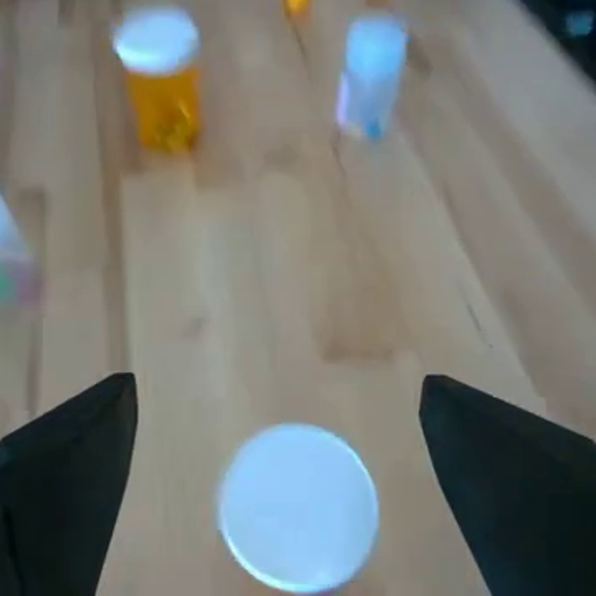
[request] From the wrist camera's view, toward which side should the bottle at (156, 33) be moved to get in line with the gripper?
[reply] right
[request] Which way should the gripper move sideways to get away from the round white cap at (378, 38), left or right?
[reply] left
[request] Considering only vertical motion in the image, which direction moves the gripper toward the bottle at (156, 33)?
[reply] up
